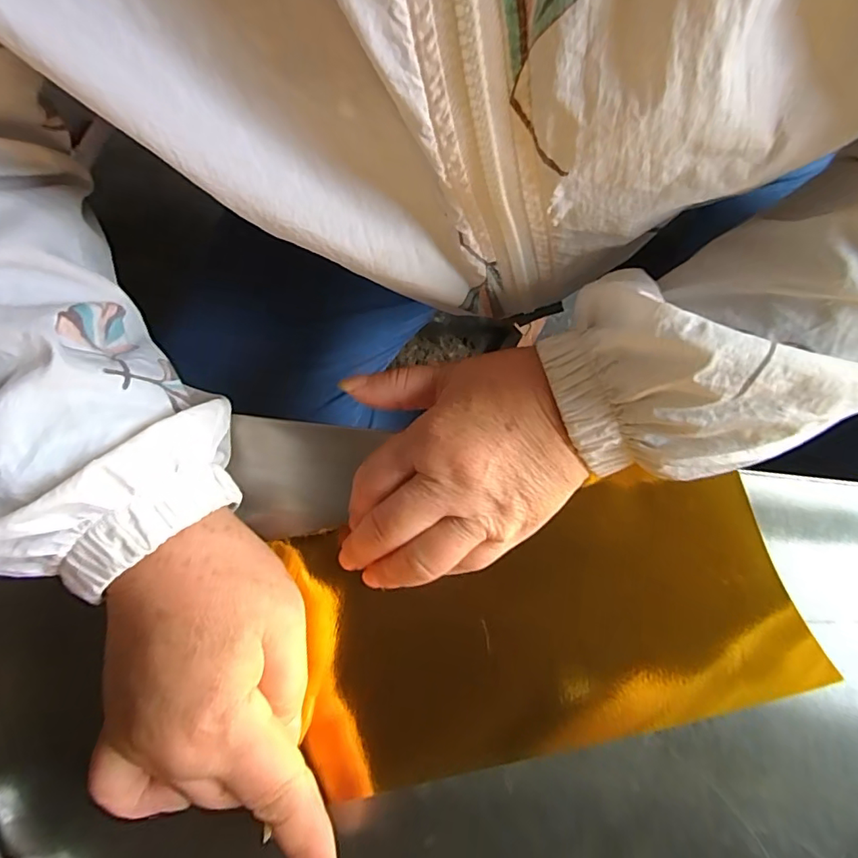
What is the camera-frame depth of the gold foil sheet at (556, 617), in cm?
22.9
